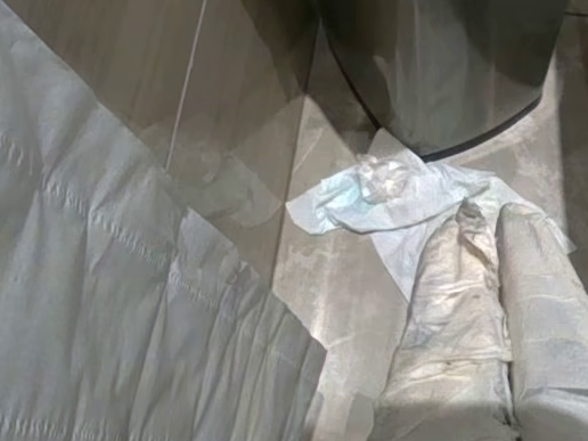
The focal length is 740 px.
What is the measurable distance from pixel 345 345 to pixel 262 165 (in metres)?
0.182

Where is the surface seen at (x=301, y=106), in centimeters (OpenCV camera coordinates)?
(1.1, -11.4, 77.3)

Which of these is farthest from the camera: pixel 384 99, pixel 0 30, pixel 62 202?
pixel 384 99

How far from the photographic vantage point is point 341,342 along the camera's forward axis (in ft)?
2.258

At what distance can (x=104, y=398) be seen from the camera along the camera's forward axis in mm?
207

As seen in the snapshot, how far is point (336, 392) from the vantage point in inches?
26.54

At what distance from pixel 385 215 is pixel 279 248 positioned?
0.108 m

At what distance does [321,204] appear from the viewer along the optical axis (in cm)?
72.9

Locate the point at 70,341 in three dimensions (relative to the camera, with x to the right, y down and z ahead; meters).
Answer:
(-0.053, 0.030, 0.188)

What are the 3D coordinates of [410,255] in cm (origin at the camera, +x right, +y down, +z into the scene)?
(11.2, 3.5, 69.6)

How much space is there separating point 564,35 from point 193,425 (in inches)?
25.16

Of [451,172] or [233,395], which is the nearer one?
[233,395]

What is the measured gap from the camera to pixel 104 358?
205 millimetres

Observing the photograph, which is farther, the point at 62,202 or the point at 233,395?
the point at 233,395

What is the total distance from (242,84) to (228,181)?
0.076m

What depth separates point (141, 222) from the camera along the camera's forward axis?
0.709 ft

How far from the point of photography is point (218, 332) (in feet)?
0.953

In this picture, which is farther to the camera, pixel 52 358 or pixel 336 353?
pixel 336 353

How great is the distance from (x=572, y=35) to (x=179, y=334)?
647mm

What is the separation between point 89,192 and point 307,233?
545mm

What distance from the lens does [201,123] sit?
1.688 feet

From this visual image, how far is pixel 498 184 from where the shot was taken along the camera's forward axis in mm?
692

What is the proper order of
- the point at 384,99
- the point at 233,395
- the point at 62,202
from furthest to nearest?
the point at 384,99, the point at 233,395, the point at 62,202
